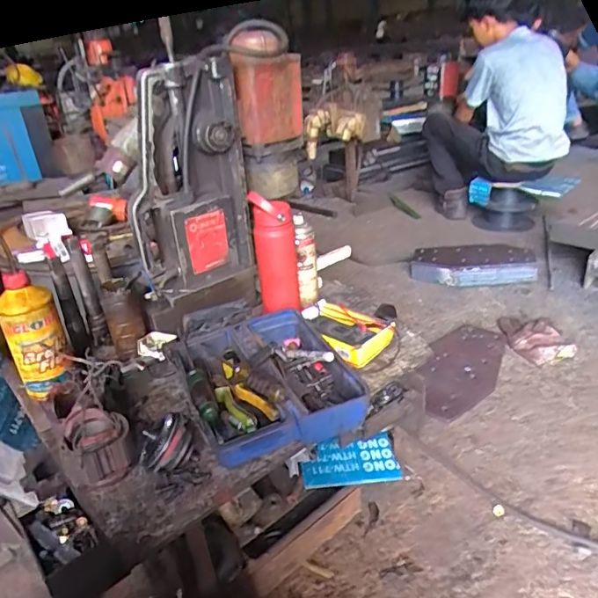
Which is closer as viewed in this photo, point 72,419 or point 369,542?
point 72,419

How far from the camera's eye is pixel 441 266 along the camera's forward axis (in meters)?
1.800

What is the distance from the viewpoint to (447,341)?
1484 mm

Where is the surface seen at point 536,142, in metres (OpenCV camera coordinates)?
(0.984, -0.646, 2.093)

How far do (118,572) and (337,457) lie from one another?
453 millimetres

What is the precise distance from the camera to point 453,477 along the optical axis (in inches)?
41.02

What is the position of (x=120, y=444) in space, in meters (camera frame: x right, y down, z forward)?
(-0.240, 0.196, 0.681)

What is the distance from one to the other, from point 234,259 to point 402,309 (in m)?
0.790

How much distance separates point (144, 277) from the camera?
948mm

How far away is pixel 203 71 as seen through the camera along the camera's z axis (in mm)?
988

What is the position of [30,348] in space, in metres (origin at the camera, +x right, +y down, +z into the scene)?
(-0.420, 0.078, 0.791)

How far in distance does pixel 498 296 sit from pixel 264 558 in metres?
1.234

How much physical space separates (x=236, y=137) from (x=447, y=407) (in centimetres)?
78.9

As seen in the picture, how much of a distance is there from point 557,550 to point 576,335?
0.764 m

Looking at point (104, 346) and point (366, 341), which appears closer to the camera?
point (366, 341)

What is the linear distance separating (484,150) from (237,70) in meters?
1.541

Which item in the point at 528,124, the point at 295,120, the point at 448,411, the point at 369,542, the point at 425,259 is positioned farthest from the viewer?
the point at 528,124

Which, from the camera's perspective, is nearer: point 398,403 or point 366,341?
point 398,403

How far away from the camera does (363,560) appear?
89.6 centimetres

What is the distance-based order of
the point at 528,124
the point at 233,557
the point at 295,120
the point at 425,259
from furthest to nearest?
1. the point at 528,124
2. the point at 425,259
3. the point at 295,120
4. the point at 233,557

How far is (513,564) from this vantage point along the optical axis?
0.873 metres

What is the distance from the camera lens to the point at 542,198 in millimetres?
2230

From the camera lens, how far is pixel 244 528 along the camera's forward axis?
836 millimetres
